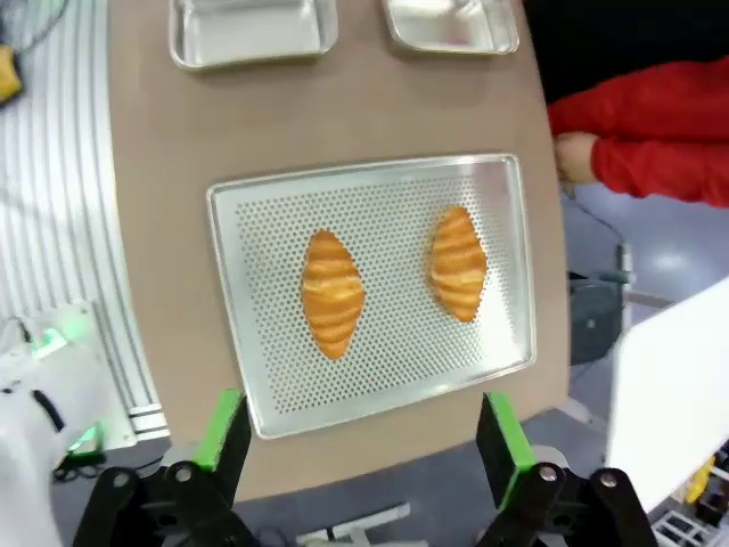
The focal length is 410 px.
hey which is further back, the tray @ (375, 205) or the spot at (565, 130)
1: the tray @ (375, 205)
2: the spot at (565, 130)
2
Report the depth value at the spot at (81, 199).
1: 296 millimetres
2: 506 millimetres
2
Which of the spot at (436, 515) or the spot at (264, 248) is the shorter distance from the camera?
1: the spot at (436, 515)
2: the spot at (264, 248)
2
I need to know which of the spot at (375, 499) and the spot at (146, 292) is farther from the camera.
1: the spot at (146, 292)
2: the spot at (375, 499)
2
How far does the camera sit from the spot at (598, 154)?
1: 548 millimetres
2: 357 millimetres
3: 233 millimetres
1
Tell me how far it is between the spot at (375, 499) and the tray @ (375, 205).
1: 2209 millimetres
2: 1491 millimetres
2
